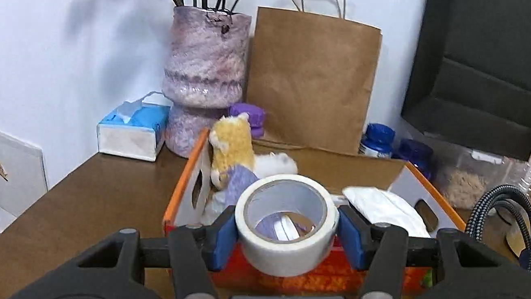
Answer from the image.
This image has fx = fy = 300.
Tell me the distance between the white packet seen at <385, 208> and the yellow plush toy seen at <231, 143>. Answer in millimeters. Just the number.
204
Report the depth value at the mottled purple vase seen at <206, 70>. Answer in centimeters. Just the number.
41.3
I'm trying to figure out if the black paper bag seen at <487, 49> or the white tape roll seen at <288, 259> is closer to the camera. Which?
white tape roll
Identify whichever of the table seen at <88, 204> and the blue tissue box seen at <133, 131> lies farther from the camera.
blue tissue box
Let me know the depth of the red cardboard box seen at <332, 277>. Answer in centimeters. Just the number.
25.5
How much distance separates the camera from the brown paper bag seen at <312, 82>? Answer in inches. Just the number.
18.2
